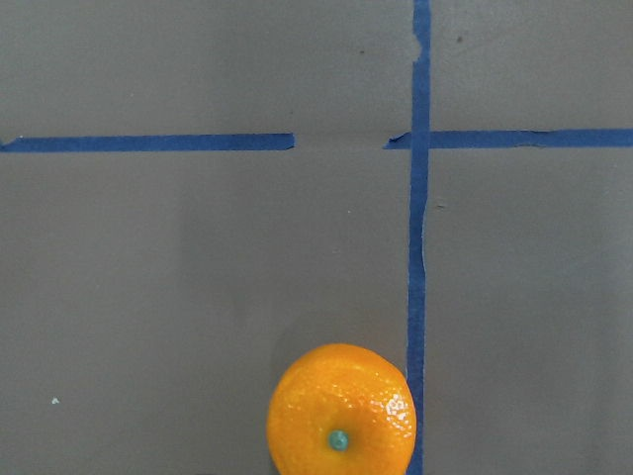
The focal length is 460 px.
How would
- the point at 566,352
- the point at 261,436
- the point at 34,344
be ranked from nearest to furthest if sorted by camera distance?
the point at 566,352 → the point at 261,436 → the point at 34,344

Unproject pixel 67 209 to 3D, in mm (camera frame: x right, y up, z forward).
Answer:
(-163, 17, 298)

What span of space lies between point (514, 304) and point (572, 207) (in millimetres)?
63

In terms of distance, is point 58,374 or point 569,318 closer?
point 569,318

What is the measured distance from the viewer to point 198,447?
0.280 metres

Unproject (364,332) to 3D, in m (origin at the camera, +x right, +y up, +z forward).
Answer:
(0.028, -0.057, 0.268)

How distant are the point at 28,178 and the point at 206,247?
133 mm

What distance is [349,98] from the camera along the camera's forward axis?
27.4 centimetres

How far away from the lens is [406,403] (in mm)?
242

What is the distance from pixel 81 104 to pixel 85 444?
8.66 inches

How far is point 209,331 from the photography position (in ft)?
0.923

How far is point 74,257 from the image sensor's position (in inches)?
11.66

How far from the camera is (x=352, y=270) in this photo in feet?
0.887

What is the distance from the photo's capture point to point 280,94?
0.919 ft

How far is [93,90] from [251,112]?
0.109 metres

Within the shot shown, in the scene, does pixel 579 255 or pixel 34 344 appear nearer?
pixel 579 255

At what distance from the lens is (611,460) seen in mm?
246

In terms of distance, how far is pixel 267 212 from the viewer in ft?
0.916

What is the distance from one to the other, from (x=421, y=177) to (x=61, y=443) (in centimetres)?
28.2

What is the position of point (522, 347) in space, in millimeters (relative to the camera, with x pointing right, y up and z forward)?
(115, -63, 255)

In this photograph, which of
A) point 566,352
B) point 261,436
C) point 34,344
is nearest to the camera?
point 566,352

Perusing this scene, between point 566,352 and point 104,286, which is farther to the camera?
point 104,286
